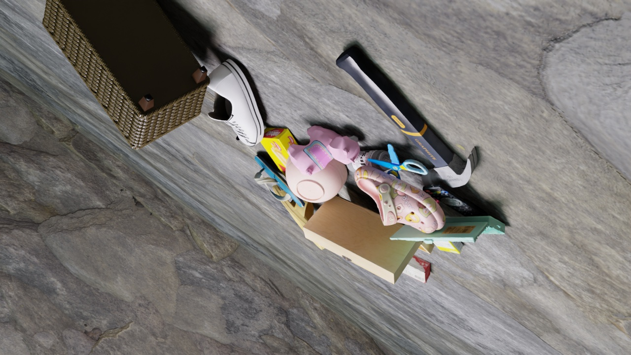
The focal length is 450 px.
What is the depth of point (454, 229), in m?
0.869
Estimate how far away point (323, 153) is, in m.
0.910
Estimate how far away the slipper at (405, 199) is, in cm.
86.0
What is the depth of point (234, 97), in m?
0.983
